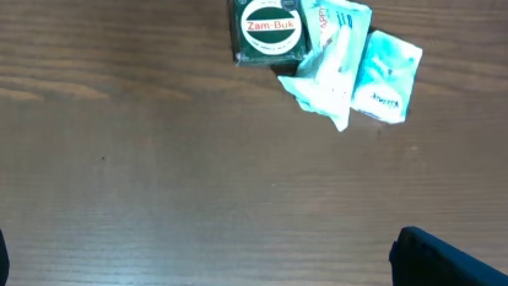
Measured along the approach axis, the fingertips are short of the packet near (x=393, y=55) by 279 mm.
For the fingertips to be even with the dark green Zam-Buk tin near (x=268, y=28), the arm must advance 286 mm.
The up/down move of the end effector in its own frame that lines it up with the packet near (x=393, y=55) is 43 mm down.
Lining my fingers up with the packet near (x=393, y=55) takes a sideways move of 182 mm right.
